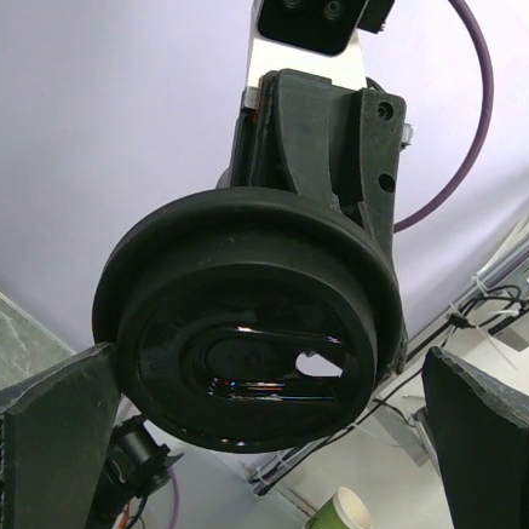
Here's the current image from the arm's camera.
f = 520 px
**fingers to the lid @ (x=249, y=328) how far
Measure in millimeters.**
21 mm.

